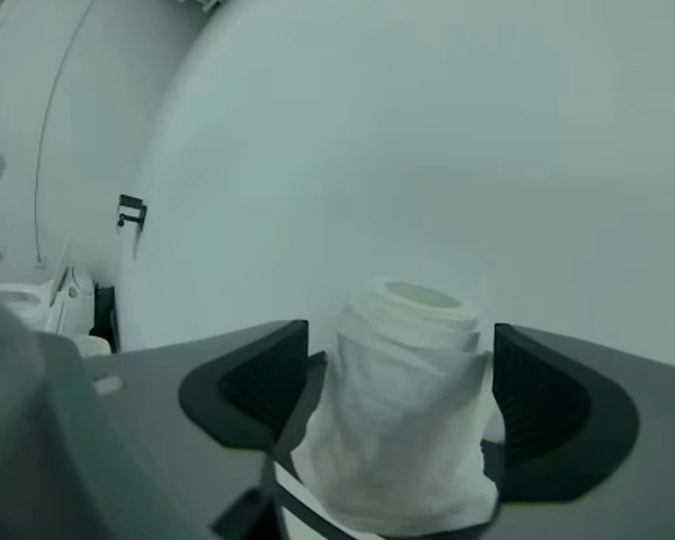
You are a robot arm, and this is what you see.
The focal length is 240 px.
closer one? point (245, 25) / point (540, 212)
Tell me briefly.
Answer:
In the depth comparison of point (245, 25) and point (540, 212), the closer one is point (540, 212).
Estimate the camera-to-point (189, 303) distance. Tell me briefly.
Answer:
From the viewpoint of this photo, point (189, 303) is 41.9 cm away.
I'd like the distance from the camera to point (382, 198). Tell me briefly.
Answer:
The estimated depth of point (382, 198) from the camera is 18.3 cm.
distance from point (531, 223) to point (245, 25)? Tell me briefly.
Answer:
A string stretched from point (531, 223) to point (245, 25) would measure 92.9 cm.
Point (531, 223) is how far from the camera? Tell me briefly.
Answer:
In camera coordinates, point (531, 223) has a depth of 11.4 cm.
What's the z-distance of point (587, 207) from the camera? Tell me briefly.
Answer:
Measured from the camera, point (587, 207) is 9.0 cm away.
